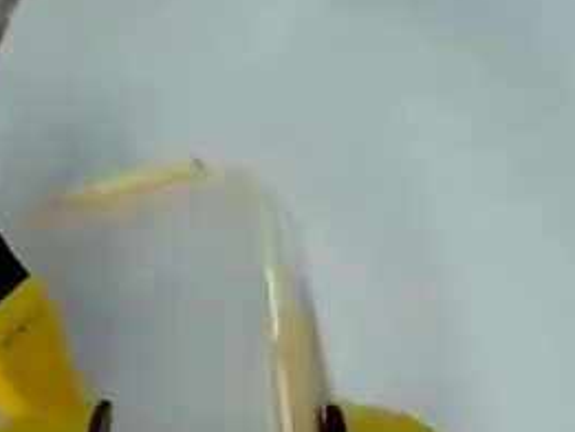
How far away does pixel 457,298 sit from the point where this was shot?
I'd say 19.2 cm.
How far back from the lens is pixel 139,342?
Roughly 20.8 cm.
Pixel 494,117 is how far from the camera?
That's 23.2 cm.
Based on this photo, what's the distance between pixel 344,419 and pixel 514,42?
My estimate is 25.4 cm.
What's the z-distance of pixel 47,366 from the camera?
9.5 cm.
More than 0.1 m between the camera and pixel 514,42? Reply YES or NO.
YES.
